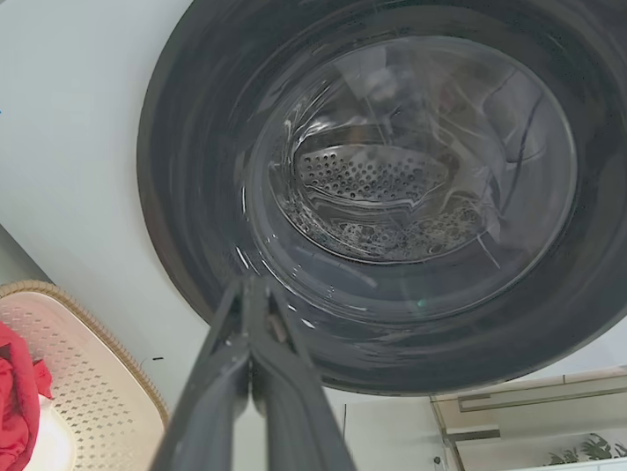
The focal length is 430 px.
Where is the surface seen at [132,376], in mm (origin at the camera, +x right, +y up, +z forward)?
(-202, -158, 451)

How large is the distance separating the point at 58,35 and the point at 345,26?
0.249m

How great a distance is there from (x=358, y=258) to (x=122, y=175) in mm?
281

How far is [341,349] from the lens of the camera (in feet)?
1.705

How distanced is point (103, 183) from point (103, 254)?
0.311 ft

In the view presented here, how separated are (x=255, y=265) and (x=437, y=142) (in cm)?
21.6

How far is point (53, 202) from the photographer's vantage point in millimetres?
450

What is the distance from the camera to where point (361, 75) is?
390 millimetres

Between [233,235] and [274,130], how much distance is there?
4.45 inches

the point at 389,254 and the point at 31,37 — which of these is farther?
the point at 389,254

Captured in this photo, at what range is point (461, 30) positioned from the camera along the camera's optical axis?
34.9cm

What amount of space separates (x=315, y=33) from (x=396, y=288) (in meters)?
0.301

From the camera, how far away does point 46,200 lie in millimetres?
449

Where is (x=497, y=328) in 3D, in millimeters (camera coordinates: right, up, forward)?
(197, -101, 487)

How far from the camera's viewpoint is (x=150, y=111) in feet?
1.233

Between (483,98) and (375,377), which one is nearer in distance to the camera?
(483,98)

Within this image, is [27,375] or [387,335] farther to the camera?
[387,335]

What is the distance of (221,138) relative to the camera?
396 mm

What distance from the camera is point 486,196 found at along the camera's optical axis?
45.5 centimetres

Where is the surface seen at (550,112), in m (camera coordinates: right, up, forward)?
(0.184, 0.095, 0.372)

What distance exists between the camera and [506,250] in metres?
0.469
